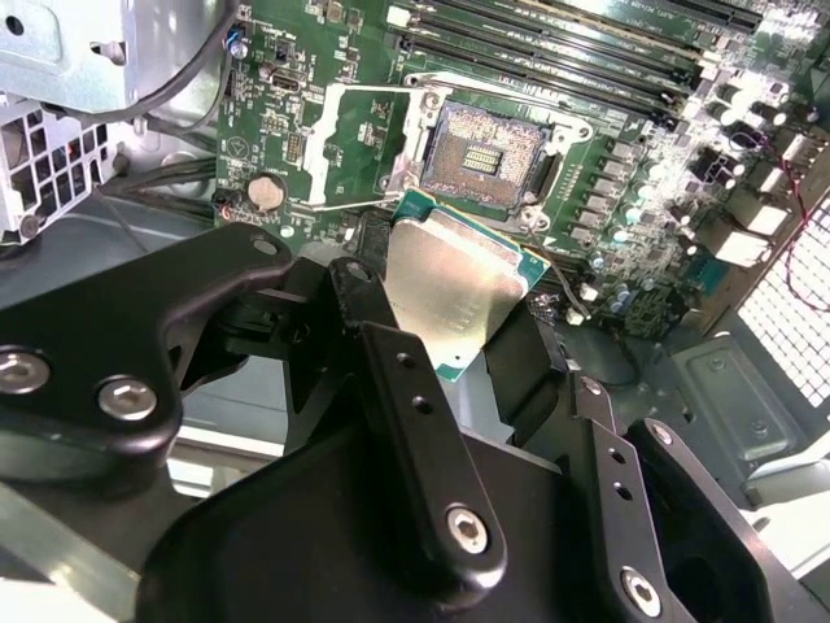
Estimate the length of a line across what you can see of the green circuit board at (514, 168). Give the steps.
Physical size ≈ 30.1 cm
Edges: (218, 168), (765, 168)
Size in the image = 765 - 218 = 547 px
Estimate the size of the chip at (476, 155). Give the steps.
Physical size ≈ 5.8 cm
Edges: (432, 143), (532, 171)
Size in the image = sqrt((532 - 432)^2 + (171 - 143)^2) = 104 px
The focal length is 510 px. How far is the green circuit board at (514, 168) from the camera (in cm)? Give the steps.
Distance from the camera = focal length * physical size / size in the image = 510 * 30.1 / 547 = 28.1 cm
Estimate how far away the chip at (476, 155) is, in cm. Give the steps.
Distance from the camera = focal length * physical size / size in the image = 510 * 5.8 / 104 = 28.4 cm
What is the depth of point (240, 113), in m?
0.273
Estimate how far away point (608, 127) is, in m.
0.270
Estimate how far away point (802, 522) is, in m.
0.225
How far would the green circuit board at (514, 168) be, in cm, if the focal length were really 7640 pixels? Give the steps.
Distance from the camera = focal length * physical size / size in the image = 7640 * 30.1 / 547 = 420.4 cm
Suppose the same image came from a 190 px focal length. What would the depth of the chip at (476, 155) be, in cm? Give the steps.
Distance from the camera = focal length * physical size / size in the image = 190 * 5.8 / 104 = 10.6 cm
